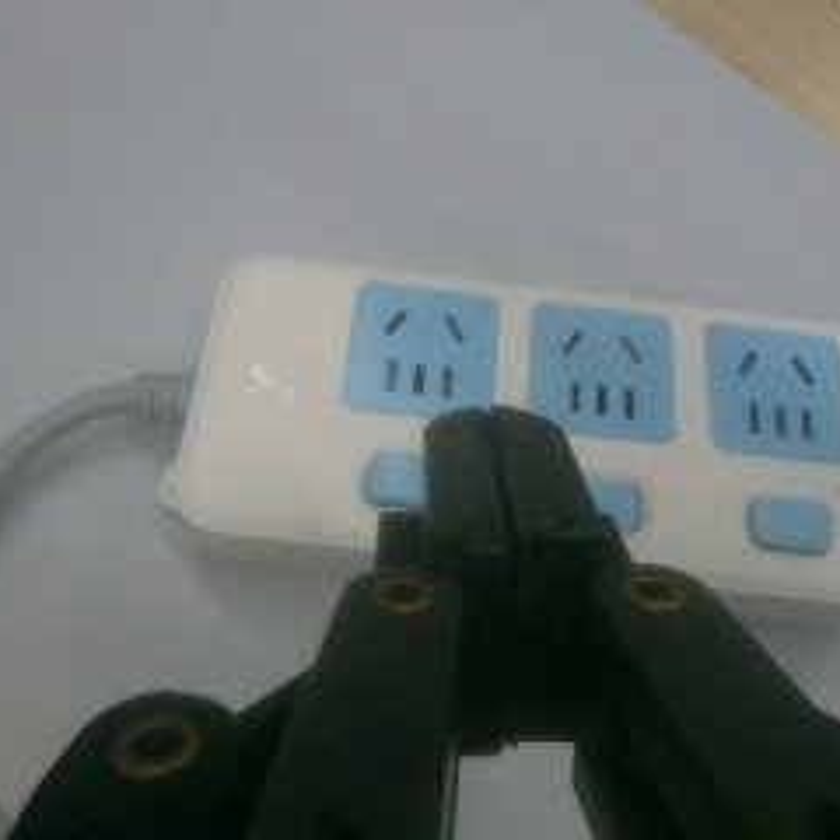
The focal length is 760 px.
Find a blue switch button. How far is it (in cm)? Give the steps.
Position in the image: (792, 530)
Edge pixels: (750, 526), (834, 526)
Span in the image = 834 - 750 = 84 px
Physical span ~ 1.9 cm
Depth = focal length * physical span / span in the image = 760 * 1.9 / 84 = 17.2 cm
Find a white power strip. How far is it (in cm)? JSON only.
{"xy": [733, 418], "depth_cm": 17.5}
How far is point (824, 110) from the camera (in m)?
0.29
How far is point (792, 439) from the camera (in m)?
0.17
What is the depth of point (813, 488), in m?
0.17
